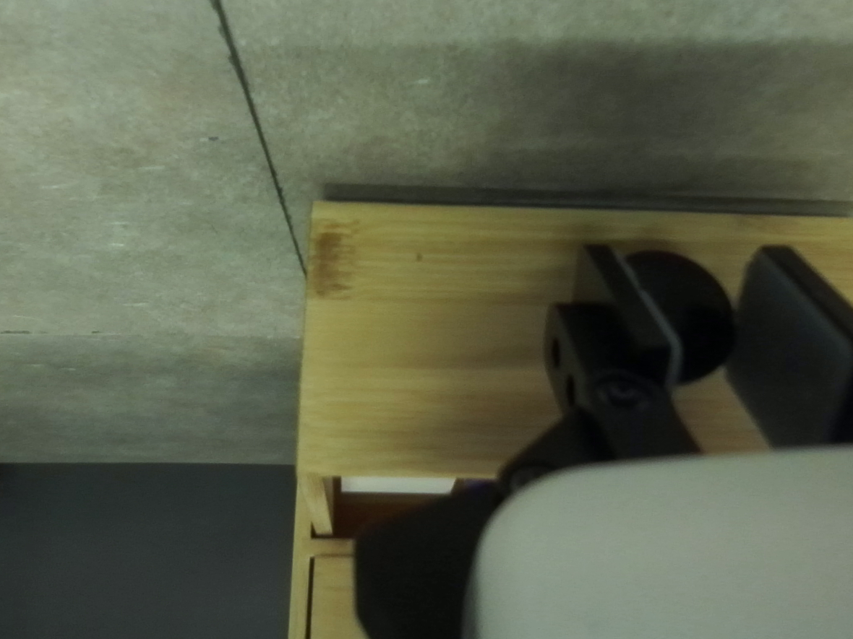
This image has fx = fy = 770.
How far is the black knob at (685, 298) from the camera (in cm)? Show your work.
Physical size ≈ 2.7 cm
Endpoints: (665, 251), (715, 369)
Size in the image = √((715 − 665)² + (369 − 251)²) = 128 px
Depth = focal length × physical size ÷ size in the image = 770 × 2.7 ÷ 128 = 16.2 cm
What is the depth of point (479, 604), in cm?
7.3
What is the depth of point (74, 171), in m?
0.203
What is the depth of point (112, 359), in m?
0.354
